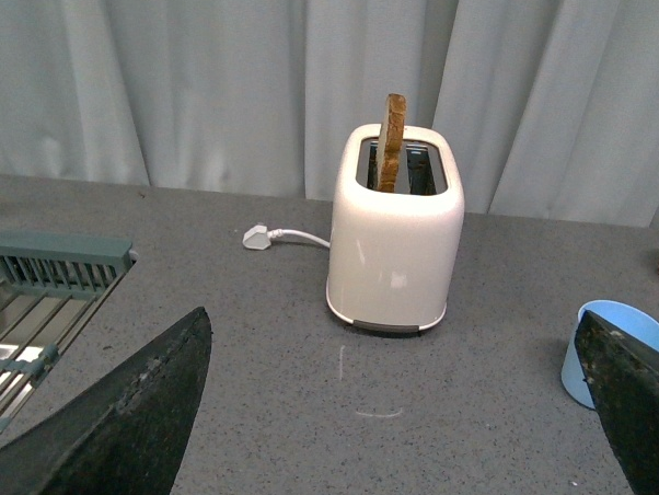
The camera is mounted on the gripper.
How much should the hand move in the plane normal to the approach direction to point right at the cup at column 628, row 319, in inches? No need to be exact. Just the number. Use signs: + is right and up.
10, -8
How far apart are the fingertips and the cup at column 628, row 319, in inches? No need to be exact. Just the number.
16
